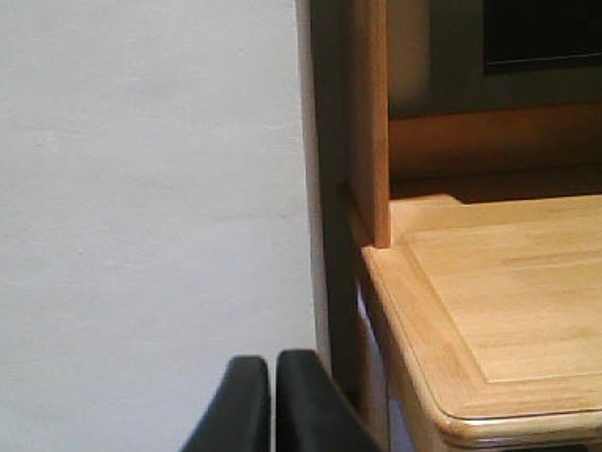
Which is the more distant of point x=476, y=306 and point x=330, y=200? Point x=330, y=200.
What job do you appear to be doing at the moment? No clear task is under way, as my gripper looks empty and isn't touching anything.
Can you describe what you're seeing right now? I see a plain pale grey wall or panel on the left, a piece of wooden furniture with a flat, light brown surface on the right, and my dark gripper fingers at the bottom.
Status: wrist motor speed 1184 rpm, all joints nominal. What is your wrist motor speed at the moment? My wrist motor speed is 1184 rpm.
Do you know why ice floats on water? Ice floats because water expands as it freezes, making ice less dense than liquid water.
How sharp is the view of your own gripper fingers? Blurry and out of focus
